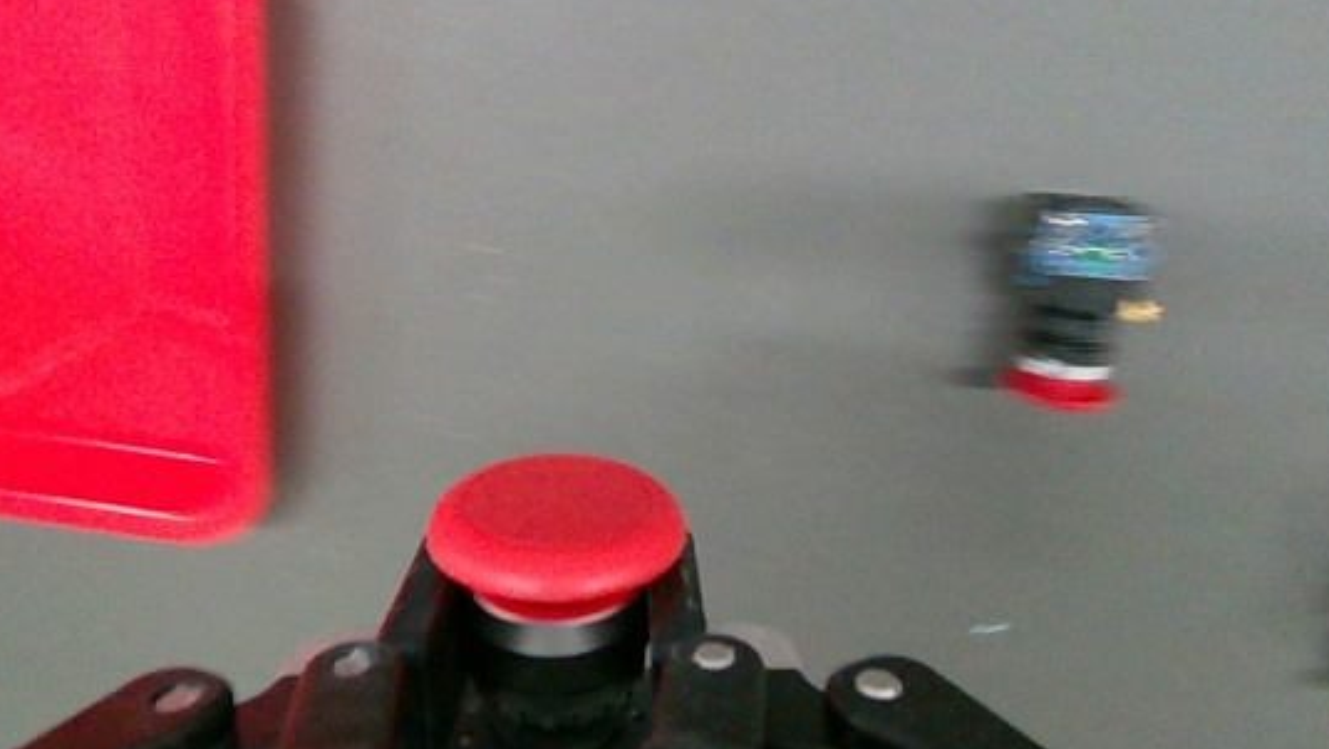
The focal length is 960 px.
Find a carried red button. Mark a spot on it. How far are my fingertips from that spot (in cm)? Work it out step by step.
Where the fingertips would meet: pixel (559, 629), depth: about 16.4 cm
Carried red button: pixel (559, 536), depth: about 14.0 cm
Ahead = object depth - fingertip depth = 14.0 - 16.4 = -2.4 cm
Right of the fingertips: about 0.1 cm
Down from the fingertips: about -2.3 cm
Straight-line distance = sqrt(ahead^2 + right^2 + down^2) = sqrt((-2.4)^2 + 0.1^2 + (-2.3)^2) = 3.3 cm
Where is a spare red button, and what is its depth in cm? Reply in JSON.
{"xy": [1067, 308], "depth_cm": 34.9}
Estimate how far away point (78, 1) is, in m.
0.36
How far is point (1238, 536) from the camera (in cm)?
40.4
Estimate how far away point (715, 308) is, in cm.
38.7
